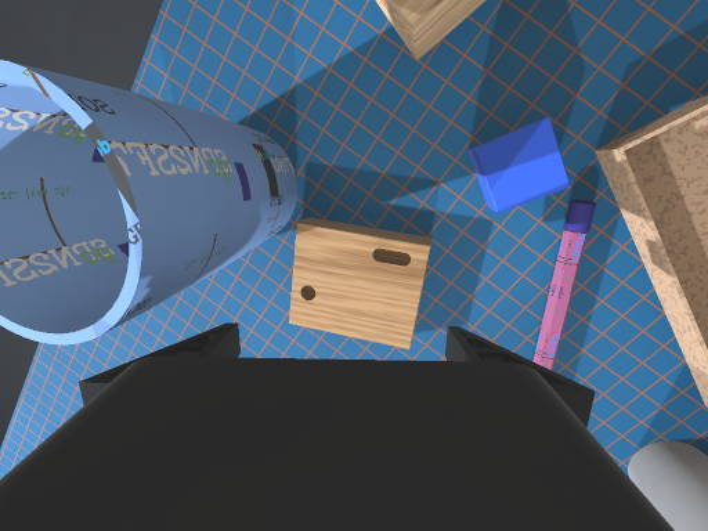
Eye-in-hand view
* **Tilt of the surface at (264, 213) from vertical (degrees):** 3
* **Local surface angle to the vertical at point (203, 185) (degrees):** 1
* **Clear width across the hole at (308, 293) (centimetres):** 1
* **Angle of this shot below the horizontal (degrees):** 70
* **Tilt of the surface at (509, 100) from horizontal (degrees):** 0
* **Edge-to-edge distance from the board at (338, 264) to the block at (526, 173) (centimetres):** 3
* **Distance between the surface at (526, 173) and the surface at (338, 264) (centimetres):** 10
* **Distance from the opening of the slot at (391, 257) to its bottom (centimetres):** 1
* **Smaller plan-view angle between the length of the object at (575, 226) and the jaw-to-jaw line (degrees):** 87
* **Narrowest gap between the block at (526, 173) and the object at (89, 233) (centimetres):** 9
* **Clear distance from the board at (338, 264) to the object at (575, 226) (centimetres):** 6
